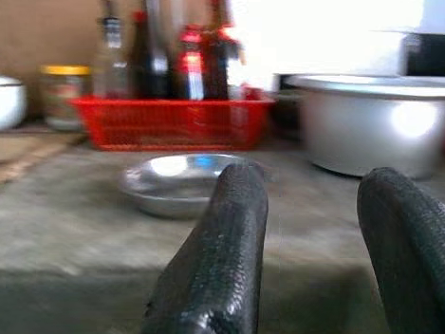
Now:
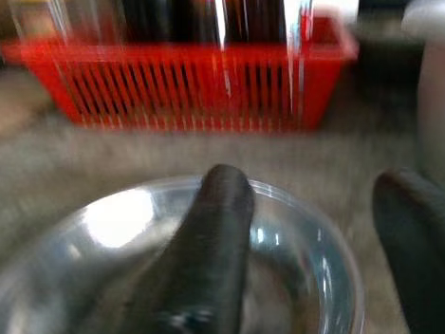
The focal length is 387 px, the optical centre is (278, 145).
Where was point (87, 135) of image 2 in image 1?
[110, 153]
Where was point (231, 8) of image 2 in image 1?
[201, 80]
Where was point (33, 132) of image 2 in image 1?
[72, 153]
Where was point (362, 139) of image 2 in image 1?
[278, 152]
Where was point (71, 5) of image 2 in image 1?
[106, 77]
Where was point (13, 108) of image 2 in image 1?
[53, 141]
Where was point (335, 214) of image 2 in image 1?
[263, 174]
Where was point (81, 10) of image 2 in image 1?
[111, 80]
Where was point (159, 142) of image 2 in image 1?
[158, 155]
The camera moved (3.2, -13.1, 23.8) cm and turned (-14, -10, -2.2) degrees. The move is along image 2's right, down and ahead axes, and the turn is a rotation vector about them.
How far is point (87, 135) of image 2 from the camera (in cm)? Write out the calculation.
In image 1: (110, 153)
Lens distortion: small
Without the rotation = (110, 153) rotated by (14, 10, 2.2) degrees = (184, 54)
Parallax in x = 184 − 87 = 97 px
Pixels from centre = 184 − 278 = -94 px
Depth = (focal length × move right − pixels from centre × move ahead) ÷ parallax = (387 × 3.2 − (-94) × 23.8) ÷ 97 = (1238.4 − (-2237.2)) ÷ 97 = 3475.6 ÷ 97 = 35.8 cm
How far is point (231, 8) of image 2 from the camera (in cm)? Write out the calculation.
In image 1: (201, 80)
Lens distortion: small
Without the rotation = (201, 80) rotated by (14, 10, 2.2) degrees = (271, -23)
Parallax in x = 271 − 231 = 40 px
Pixels from centre = 271 − 278 = -7 px
Depth = (focal length × move right − pixels from centre × move ahead) ÷ parallax = (387 × 3.2 − (-7) × 23.8) ÷ 40 = (1238.4 − (-166.6)) ÷ 40 = 1405 ÷ 40 = 35.1 cm
